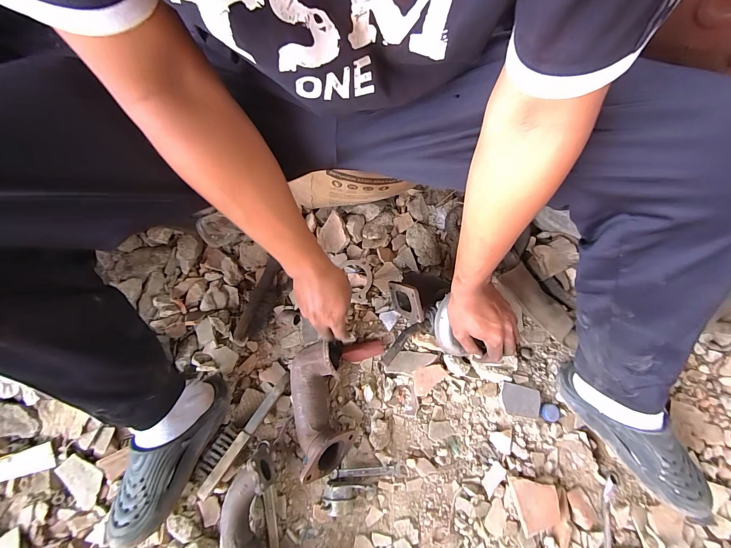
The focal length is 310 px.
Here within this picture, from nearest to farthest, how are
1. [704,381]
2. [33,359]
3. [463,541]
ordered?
[33,359] → [463,541] → [704,381]

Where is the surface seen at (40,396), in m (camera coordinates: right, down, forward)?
(-0.604, 0.228, 0.579)

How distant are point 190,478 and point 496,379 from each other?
0.576m

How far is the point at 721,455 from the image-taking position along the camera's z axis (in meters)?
0.574

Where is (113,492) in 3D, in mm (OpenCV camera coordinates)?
(-447, 388, 554)

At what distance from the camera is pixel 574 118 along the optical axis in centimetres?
24.1

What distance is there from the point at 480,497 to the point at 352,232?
1.813 feet

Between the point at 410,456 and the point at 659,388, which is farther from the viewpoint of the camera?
the point at 410,456

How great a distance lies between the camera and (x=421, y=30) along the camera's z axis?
25.1 cm

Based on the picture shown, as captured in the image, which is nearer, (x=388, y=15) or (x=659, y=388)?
(x=388, y=15)

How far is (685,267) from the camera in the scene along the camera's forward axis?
0.352 m

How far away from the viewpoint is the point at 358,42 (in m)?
0.256

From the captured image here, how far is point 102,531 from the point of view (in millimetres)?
536

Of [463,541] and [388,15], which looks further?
[463,541]

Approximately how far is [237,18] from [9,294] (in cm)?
32.8

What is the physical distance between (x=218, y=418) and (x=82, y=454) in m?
0.260

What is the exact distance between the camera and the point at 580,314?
1.685 ft

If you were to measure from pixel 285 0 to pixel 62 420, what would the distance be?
30.55 inches

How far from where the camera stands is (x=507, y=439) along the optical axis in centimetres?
57.6

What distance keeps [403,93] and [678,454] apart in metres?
0.695

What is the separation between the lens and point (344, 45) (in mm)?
247

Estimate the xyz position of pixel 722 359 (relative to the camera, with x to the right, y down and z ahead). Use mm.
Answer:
(714, 171, 624)

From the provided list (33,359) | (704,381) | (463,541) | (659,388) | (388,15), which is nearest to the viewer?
(388,15)
